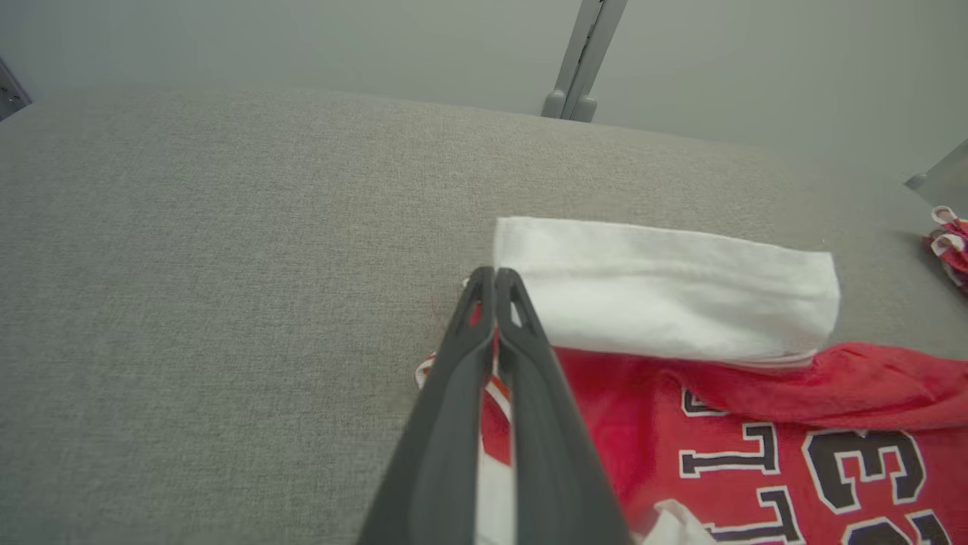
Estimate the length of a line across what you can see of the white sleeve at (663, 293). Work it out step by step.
Real size ≈ 4.8 cm
Edges: (658, 356), (670, 229)
Size in pixels = √((670 − 658)² + (356 − 229)²) = 128 px
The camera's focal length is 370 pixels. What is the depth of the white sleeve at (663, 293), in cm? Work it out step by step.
Depth = focal length × real size / size in pixels = 370 × 4.8 / 128 = 13.9 cm
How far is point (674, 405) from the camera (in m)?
0.192
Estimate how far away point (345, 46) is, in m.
0.621
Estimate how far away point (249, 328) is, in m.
0.183
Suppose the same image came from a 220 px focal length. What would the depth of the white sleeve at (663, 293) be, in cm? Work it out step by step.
Depth = focal length × real size / size in pixels = 220 × 4.8 / 128 = 8.2 cm
